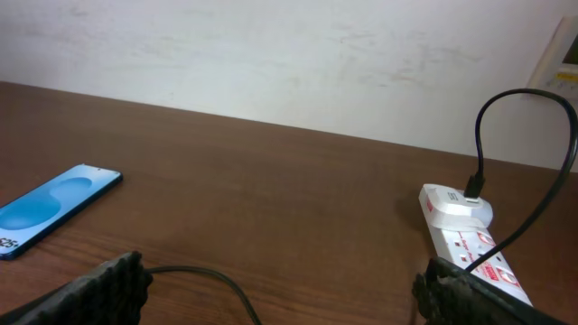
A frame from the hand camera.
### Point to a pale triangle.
no pale triangle in view

